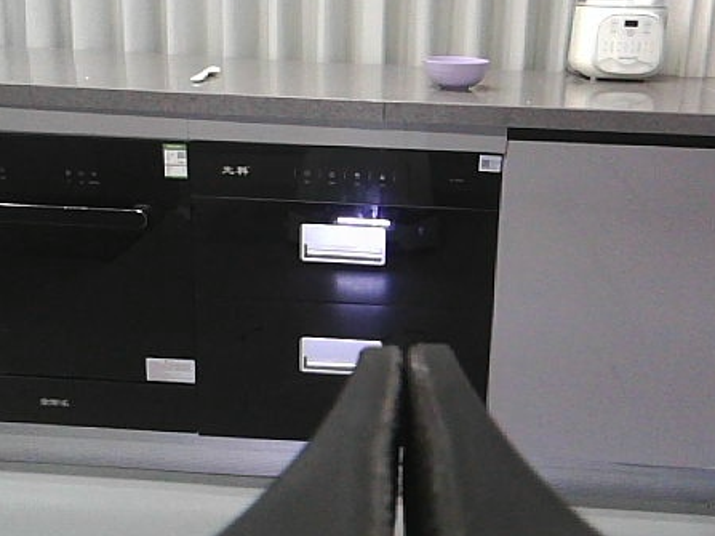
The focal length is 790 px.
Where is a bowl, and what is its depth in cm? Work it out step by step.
Position in the image: (456, 71)
Endpoints: (427, 72), (483, 72)
Span in the image = 483 - 427 = 56 px
True span ≈ 10.9 cm
Distance = focal length · true span / span in the image = 790 · 10.9 / 56 = 153.8 cm
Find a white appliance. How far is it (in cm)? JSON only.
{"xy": [619, 23], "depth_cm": 175.0}
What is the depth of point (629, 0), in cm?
178.4
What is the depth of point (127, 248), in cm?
152.6
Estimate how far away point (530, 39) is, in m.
1.99
